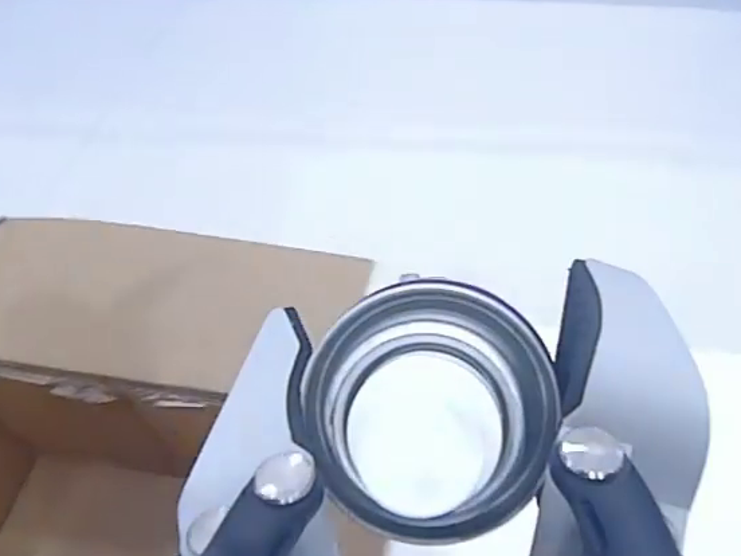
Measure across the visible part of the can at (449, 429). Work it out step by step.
True span ≈ 4.2 cm
Edge pixels: (340, 320), (525, 504)
Span in the image = √((525 − 340)² + (504 − 320)²) = 261 px
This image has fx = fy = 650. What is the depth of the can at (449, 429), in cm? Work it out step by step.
Distance from the camera = focal length × true span / span in the image = 650 × 4.2 / 261 = 10.5 cm
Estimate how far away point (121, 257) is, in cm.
45.8
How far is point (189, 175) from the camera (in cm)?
160.7
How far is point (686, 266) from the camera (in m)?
1.432
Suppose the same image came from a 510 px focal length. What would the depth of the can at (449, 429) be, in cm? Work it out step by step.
Distance from the camera = focal length × true span / span in the image = 510 × 4.2 / 261 = 8.2 cm
